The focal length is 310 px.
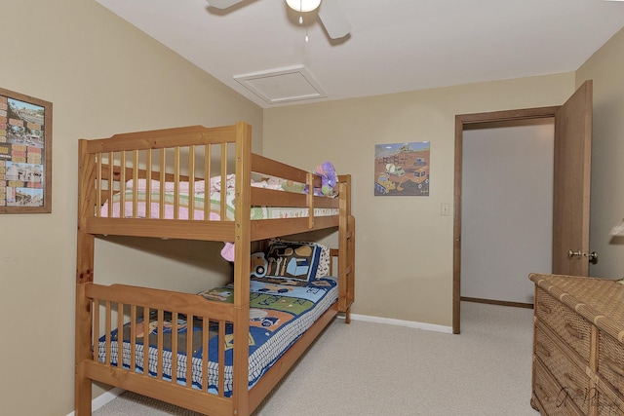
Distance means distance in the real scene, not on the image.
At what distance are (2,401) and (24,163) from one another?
1.13 m

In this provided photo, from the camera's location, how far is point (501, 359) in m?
2.43

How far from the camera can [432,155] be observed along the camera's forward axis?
3.01 m

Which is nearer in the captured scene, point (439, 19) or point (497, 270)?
point (439, 19)

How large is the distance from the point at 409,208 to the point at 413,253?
45 cm

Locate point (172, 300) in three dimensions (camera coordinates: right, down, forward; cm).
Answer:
(-67, 44, 147)

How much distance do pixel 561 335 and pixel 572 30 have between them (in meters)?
1.93

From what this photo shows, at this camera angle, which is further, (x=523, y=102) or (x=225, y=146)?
(x=523, y=102)

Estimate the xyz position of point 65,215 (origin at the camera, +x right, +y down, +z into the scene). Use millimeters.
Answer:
(-1347, 43, 1679)

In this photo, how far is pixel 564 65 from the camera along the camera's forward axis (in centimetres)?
252

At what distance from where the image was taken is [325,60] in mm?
2453

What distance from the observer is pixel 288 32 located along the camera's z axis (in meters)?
2.07

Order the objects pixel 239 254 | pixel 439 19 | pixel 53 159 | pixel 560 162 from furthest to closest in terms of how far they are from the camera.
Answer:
pixel 560 162
pixel 439 19
pixel 53 159
pixel 239 254

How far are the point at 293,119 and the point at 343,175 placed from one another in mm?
960

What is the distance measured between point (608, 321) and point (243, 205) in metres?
1.46

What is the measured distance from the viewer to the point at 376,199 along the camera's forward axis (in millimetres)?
3205

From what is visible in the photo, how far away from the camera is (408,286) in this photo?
3086 mm

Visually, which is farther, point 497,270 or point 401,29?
point 497,270

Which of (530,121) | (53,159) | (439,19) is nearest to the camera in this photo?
(53,159)

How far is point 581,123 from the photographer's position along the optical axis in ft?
6.51

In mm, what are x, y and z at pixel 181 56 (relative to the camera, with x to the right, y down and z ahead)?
(-1026, -1199, 2418)

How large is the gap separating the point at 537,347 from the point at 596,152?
4.96 feet

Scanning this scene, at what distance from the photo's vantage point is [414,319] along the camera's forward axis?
121 inches
